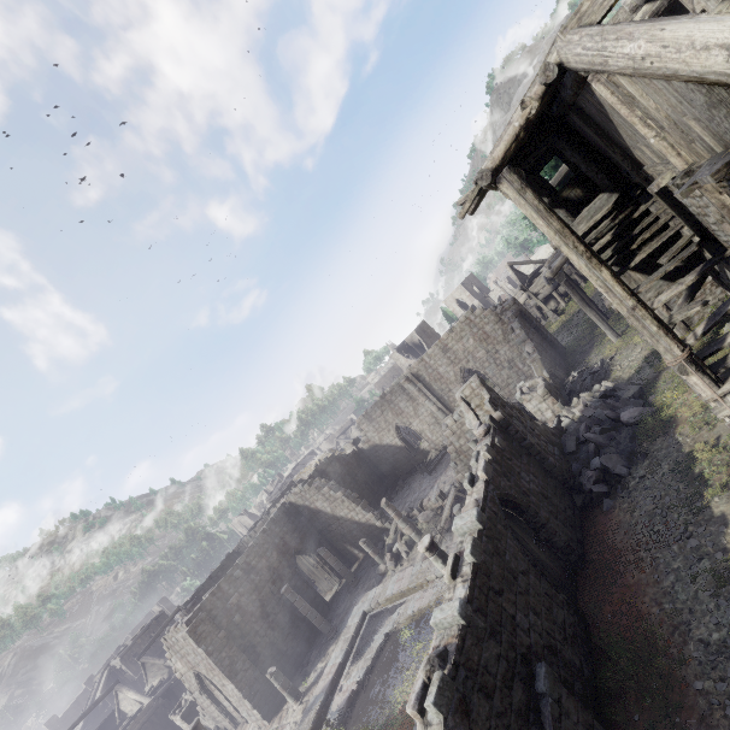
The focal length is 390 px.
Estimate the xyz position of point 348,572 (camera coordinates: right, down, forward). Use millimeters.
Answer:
(-1031, 13636, 25337)

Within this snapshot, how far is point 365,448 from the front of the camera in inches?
1459

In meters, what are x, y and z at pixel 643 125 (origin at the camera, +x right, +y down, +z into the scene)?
(4.70, -4.02, 6.41)

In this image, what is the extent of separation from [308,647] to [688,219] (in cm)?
2803

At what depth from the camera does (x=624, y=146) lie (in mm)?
8214

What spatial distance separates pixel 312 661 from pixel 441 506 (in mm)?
11432

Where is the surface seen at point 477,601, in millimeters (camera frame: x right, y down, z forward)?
(2307, 4829, 7842)

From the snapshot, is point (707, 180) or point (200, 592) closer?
point (707, 180)

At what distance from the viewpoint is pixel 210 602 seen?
2238 cm

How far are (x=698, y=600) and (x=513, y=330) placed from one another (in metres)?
18.9

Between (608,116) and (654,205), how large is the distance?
3.47m

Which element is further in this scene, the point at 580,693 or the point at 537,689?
the point at 580,693

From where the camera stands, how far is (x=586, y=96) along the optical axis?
7.65 m

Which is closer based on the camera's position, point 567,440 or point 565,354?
point 567,440

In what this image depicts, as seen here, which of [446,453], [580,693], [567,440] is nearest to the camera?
[580,693]

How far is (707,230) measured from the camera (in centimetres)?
826

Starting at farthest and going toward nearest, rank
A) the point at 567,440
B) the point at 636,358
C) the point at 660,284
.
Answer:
1. the point at 636,358
2. the point at 567,440
3. the point at 660,284

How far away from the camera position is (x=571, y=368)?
24.7m

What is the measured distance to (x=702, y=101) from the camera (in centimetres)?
446

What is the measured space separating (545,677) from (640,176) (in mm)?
10619

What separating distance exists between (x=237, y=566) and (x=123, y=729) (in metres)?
19.2

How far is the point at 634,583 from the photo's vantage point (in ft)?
31.5

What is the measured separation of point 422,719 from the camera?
638cm
